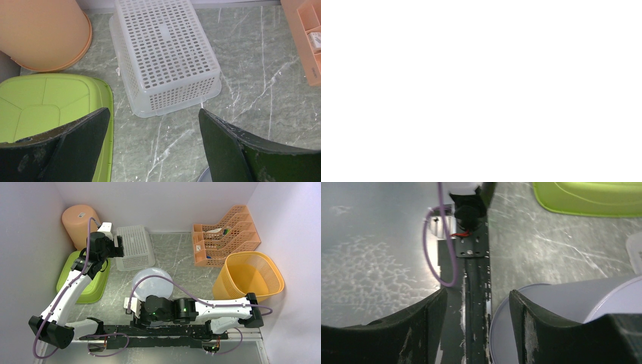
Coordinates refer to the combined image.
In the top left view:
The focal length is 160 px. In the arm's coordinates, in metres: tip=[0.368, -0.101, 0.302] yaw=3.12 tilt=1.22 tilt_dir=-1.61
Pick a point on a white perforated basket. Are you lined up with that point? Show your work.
White perforated basket: at (166, 53)
Going straight down, the gripper lands at: (153, 135)
Error right in the picture ≈ 0.028 m
Error up in the picture ≈ 0.179 m
Picture right, in the arm's axes = (cos(yaw), sin(yaw)) = (cos(3.12), sin(3.12)) = (-1.000, 0.022)
Picture up, in the arm's axes = (-sin(yaw), cos(yaw)) = (-0.022, -1.000)
Move = error right * picture right + error up * picture up = 0.028 * (-1.000, 0.022) + 0.179 * (-0.022, -1.000) = (-0.032, -0.178) m
New position = tip + move = (0.368, -0.101) + (-0.032, -0.178) = (0.336, -0.279) m
Distance to move = sqrt((-0.032)^2 + (-0.178)^2) = 0.181 m
Lined up (within 0.02 m)? 0.181 >= 0.02, so no
